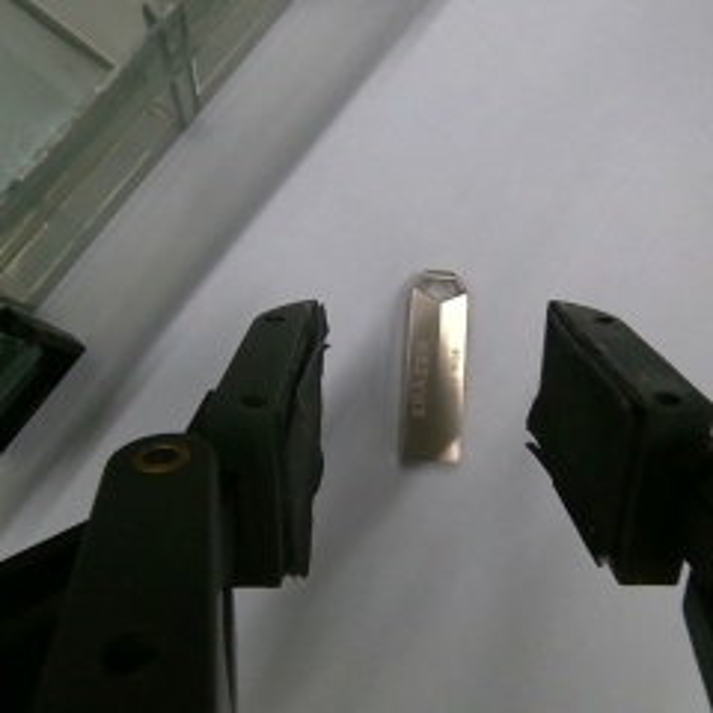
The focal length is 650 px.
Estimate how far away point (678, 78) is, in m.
0.150
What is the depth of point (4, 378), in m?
0.097
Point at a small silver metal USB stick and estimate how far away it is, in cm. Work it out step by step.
Position in the image: (435, 366)
Edges: (429, 463), (440, 270)
Span in pixels = √((440 - 429)² + (463 - 270)²) = 193 px
True span ≈ 3.9 cm
Distance from the camera = focal length · true span / span in pixels = 650 · 3.9 / 193 = 13.1 cm
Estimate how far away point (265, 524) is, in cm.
6.6
